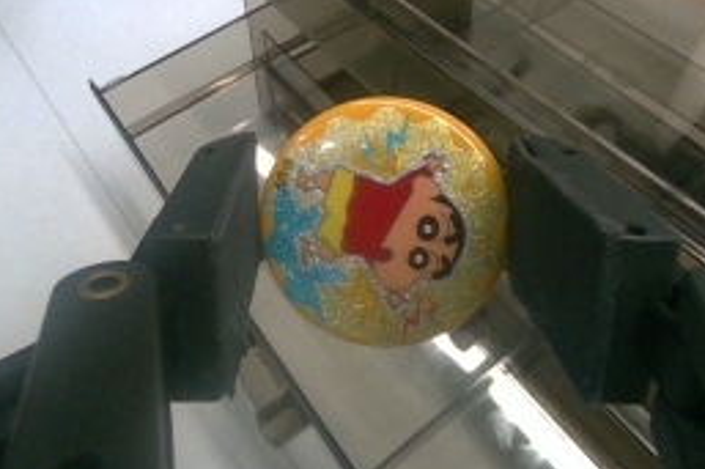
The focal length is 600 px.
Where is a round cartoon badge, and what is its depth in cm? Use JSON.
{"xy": [382, 207], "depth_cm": 8.8}
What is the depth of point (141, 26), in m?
0.315
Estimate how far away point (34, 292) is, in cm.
22.1
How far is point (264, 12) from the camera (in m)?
0.214
